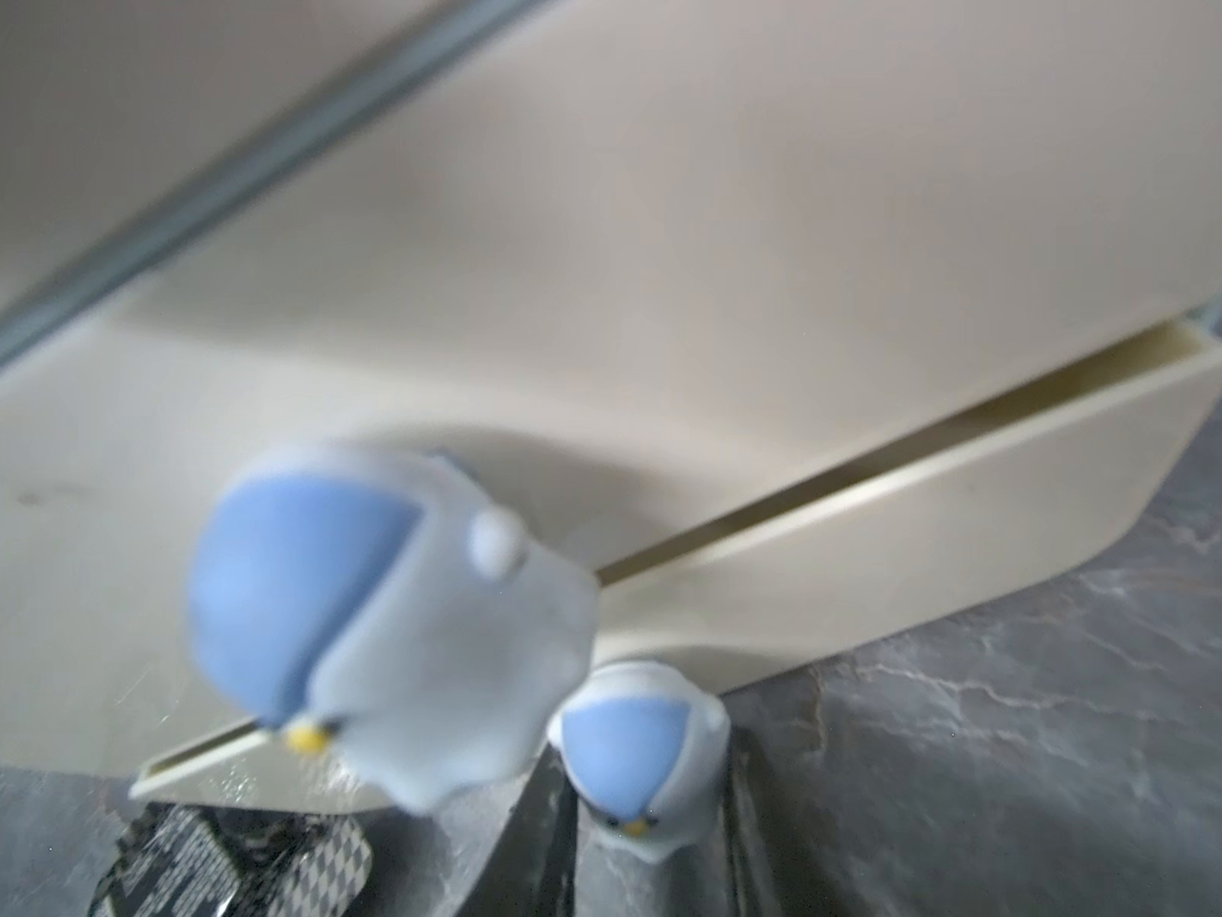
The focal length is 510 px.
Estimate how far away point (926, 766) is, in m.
0.091
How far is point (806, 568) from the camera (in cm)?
8.1
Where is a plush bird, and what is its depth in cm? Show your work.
Pixel: (641, 730)
Edges: (578, 792), (726, 712)
Span in the image = √((726 − 578)² + (792 − 712)²) = 168 px
Real span ≈ 2.6 cm
Depth = focal length × real span / span in the image = 510 × 2.6 / 168 = 7.9 cm
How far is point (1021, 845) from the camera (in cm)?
8.2
